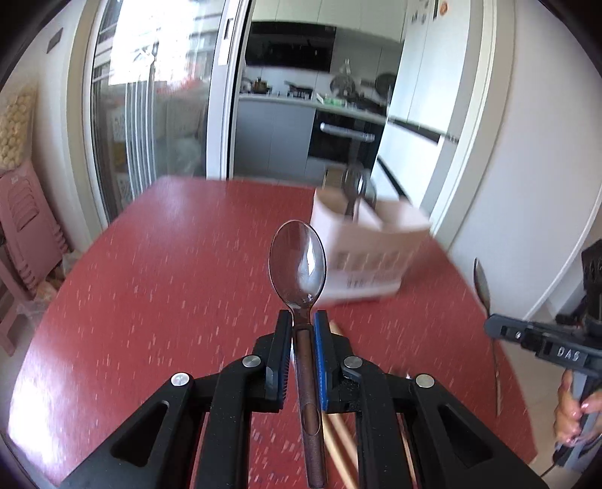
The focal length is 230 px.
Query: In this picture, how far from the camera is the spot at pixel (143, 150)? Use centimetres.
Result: About 59.5 centimetres
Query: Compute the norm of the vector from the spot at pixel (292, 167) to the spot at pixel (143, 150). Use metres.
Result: About 1.517 metres
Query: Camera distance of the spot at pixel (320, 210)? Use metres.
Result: About 0.242 metres
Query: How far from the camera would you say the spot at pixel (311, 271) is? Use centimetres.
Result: About 13.0 centimetres
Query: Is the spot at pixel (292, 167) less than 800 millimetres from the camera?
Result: No
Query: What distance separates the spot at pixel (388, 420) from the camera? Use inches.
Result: About 2.0 inches
